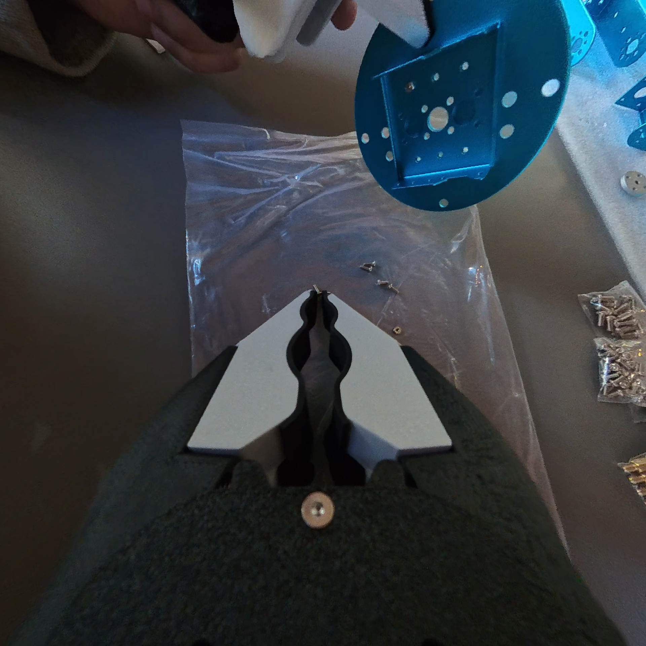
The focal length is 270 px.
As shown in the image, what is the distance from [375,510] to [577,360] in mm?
186

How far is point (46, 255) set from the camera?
0.142 metres

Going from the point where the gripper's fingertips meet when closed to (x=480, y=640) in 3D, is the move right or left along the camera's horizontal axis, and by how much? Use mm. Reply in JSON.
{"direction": "right", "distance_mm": 22}

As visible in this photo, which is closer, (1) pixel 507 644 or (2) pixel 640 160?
(1) pixel 507 644

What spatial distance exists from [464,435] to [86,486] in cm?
15.5

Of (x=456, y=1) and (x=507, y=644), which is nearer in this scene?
(x=507, y=644)

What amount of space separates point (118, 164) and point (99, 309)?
90 millimetres

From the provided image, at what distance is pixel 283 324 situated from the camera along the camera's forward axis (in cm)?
10.6

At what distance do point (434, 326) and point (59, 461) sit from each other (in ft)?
0.642

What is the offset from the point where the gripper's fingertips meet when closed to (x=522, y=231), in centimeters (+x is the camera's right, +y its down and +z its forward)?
(13.6, -4.7, 3.2)

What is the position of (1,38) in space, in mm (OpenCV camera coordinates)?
(-183, -162, 154)

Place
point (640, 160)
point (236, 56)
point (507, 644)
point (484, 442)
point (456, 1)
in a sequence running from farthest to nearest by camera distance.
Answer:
point (640, 160) → point (236, 56) → point (456, 1) → point (484, 442) → point (507, 644)

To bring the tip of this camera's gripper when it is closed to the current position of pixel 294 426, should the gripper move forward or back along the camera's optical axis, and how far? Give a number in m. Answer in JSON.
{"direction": "back", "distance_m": 0.082}

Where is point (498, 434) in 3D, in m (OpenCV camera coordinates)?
(0.043, 0.027, 0.067)

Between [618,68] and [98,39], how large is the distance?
16.09 inches

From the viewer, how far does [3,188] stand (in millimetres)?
148

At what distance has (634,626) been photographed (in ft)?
0.432

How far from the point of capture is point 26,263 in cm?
14.0

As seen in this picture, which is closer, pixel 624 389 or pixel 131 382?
pixel 131 382

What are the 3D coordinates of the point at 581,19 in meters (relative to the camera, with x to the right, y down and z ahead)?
(0.201, -0.236, 0.211)

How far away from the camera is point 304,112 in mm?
187

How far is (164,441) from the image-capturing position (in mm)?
65

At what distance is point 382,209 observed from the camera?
17.5 centimetres

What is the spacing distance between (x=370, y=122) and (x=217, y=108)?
0.381 ft

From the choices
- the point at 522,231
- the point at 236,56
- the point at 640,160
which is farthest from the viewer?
the point at 640,160

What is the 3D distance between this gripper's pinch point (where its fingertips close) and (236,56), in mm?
148

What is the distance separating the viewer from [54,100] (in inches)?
6.50
